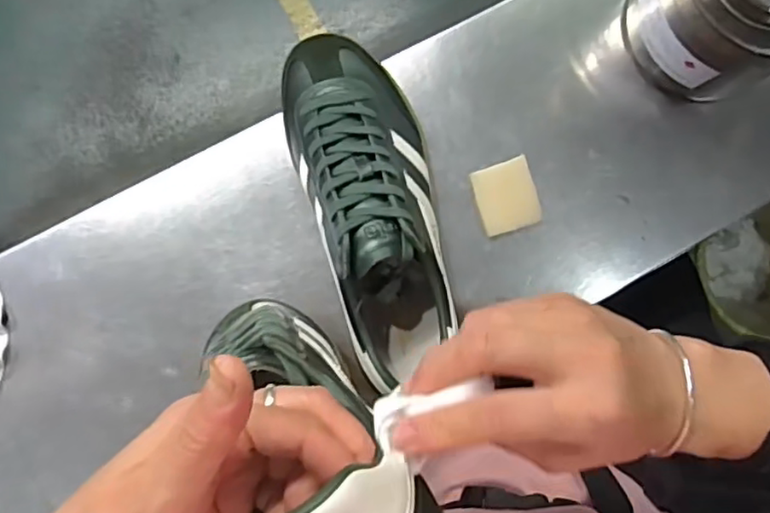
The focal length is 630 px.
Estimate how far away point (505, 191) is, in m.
0.521
